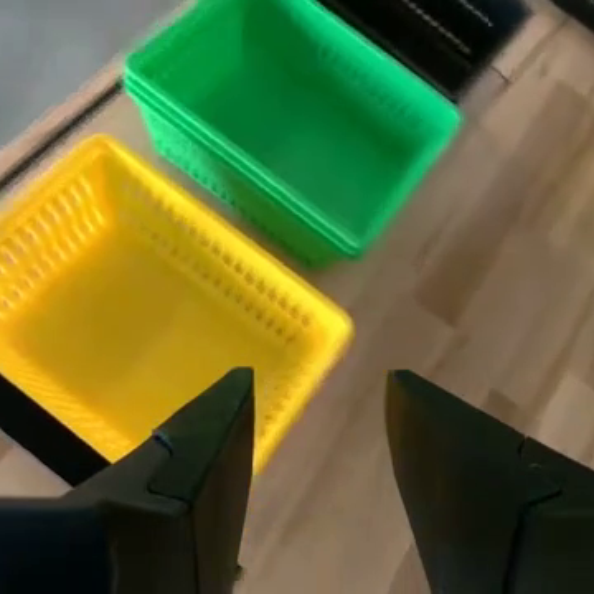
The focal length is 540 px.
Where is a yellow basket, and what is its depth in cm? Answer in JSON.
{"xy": [109, 294], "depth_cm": 28.3}
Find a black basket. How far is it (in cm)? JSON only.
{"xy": [444, 35], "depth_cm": 38.6}
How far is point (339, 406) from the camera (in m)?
0.35
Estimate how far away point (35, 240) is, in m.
0.25
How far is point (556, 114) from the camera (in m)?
0.48
